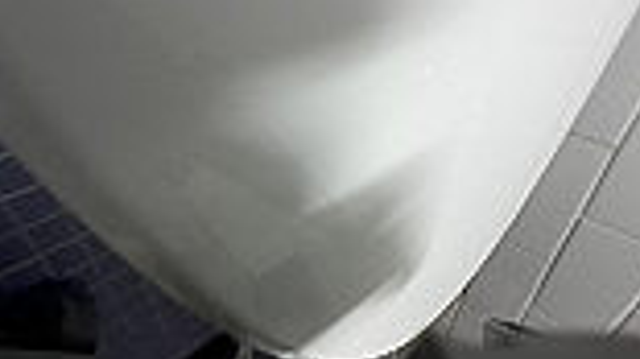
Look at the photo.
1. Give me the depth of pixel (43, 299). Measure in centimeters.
47.3 centimeters
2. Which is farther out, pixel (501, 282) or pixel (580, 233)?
pixel (501, 282)
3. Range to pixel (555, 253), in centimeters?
39.1 centimeters
